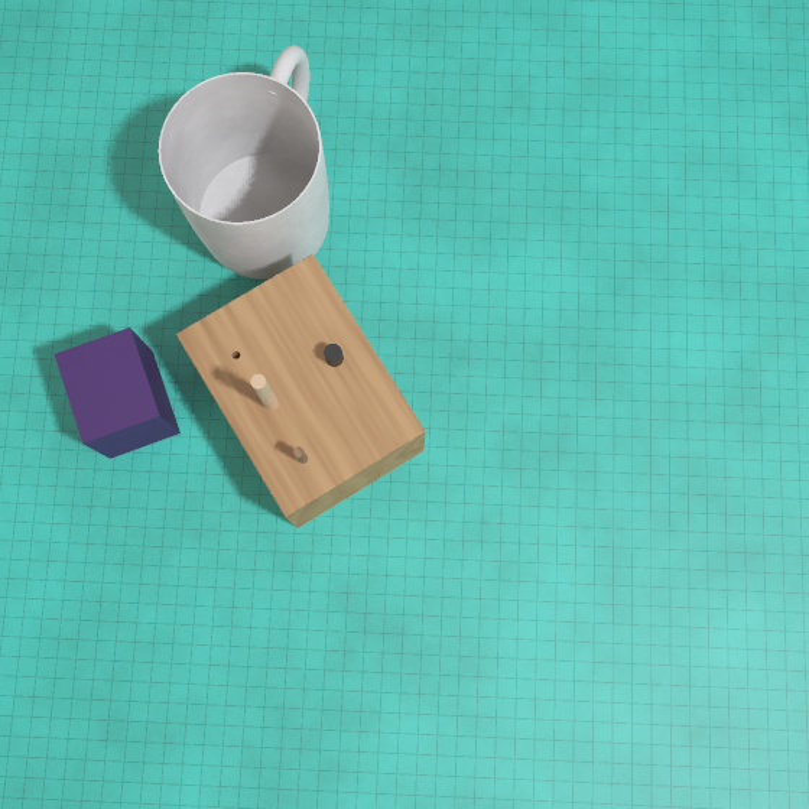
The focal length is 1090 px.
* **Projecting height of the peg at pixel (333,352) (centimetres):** 1.2
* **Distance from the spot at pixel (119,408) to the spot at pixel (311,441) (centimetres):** 10.3
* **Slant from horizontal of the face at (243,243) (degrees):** 89
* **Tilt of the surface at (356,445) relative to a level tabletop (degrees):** 0
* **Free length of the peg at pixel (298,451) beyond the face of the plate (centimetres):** 2.3
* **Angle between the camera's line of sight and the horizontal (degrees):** 79
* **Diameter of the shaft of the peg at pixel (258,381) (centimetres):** 0.7
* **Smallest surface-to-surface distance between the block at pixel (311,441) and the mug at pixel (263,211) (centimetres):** 1.5
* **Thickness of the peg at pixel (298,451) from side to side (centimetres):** 0.5
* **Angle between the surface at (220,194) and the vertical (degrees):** 90
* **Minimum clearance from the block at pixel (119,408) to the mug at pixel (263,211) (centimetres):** 6.1
